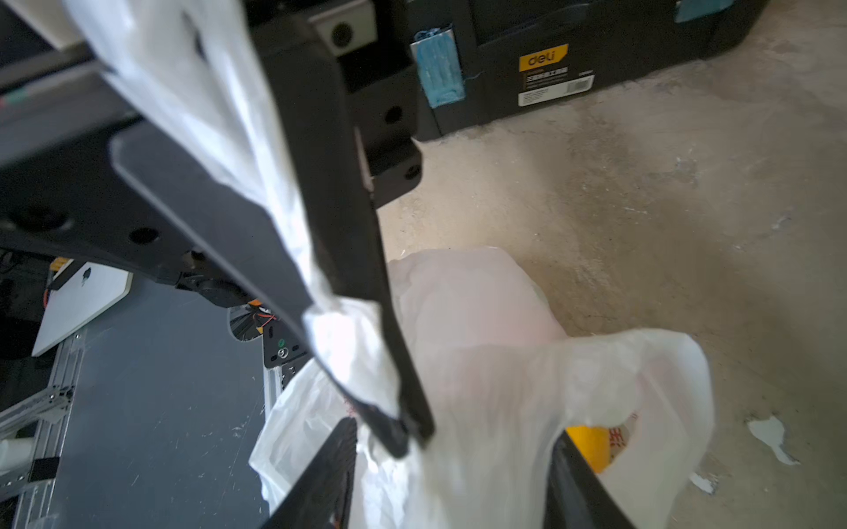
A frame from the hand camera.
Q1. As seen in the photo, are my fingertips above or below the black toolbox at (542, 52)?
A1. below

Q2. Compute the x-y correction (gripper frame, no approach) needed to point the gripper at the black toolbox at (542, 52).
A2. 12.8cm right / 13.6cm up

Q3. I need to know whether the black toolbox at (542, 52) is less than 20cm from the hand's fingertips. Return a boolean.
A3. false

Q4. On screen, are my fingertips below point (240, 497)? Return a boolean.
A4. false

